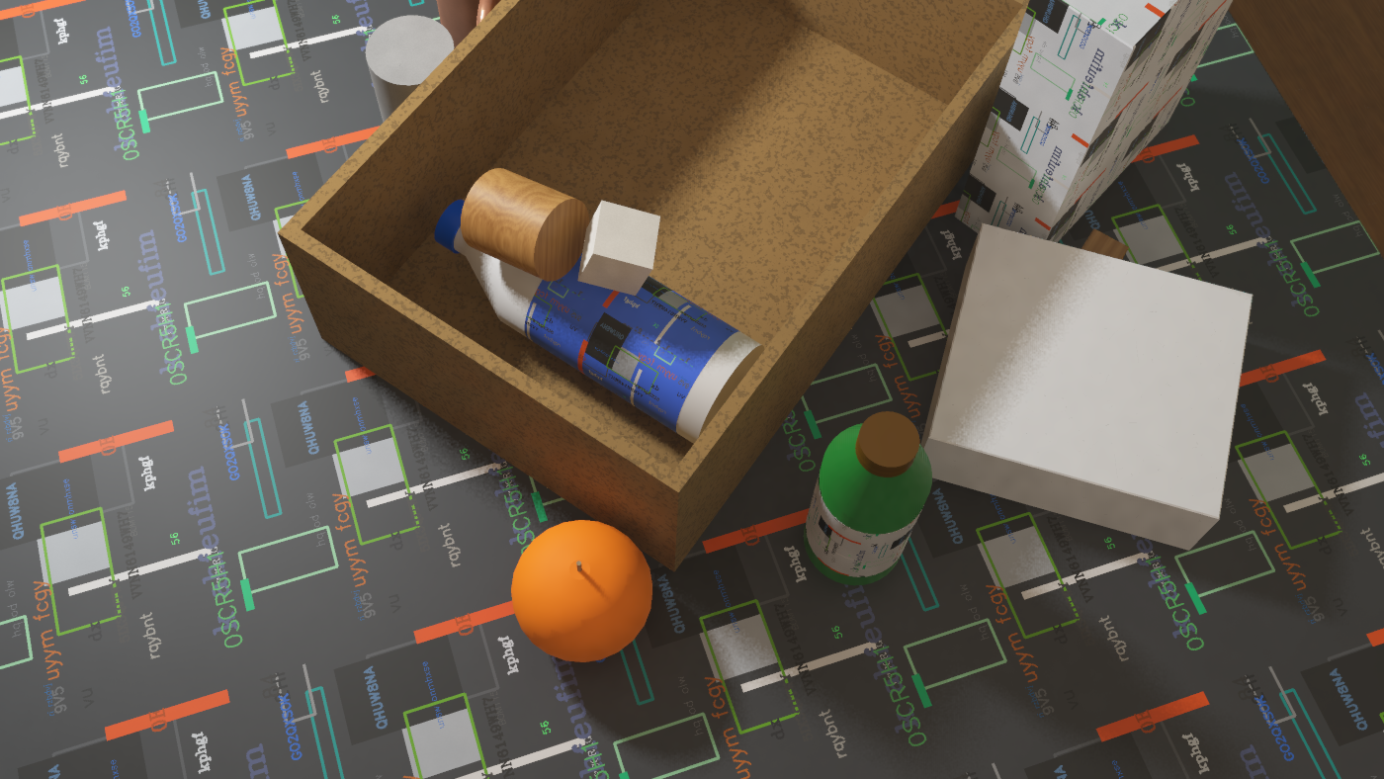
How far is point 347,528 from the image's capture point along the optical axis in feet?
2.757

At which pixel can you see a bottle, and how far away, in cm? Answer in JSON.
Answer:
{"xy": [619, 335], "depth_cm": 82.4}

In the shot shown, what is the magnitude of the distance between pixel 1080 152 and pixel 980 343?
120mm

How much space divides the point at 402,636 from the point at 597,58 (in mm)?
410

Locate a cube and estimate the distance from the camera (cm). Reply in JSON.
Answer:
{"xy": [619, 248], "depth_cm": 78.7}

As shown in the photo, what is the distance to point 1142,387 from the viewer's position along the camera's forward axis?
32.93 inches

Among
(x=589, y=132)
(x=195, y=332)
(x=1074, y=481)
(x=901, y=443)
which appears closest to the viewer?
(x=901, y=443)

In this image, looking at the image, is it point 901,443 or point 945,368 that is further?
point 945,368

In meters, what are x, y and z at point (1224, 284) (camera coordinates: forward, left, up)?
(0.928, -0.336, 0.066)

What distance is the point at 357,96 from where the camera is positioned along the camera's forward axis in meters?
0.972

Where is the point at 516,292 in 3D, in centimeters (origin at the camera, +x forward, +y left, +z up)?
(84.2, 10.0, 5.6)

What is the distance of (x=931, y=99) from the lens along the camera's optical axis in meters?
0.981

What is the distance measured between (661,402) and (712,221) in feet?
0.528

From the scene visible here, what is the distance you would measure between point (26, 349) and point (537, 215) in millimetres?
338

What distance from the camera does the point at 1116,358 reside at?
84.4cm

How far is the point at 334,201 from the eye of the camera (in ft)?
2.628

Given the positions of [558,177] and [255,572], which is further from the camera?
[558,177]

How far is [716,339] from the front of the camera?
0.821m

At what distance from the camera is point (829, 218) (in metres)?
0.937
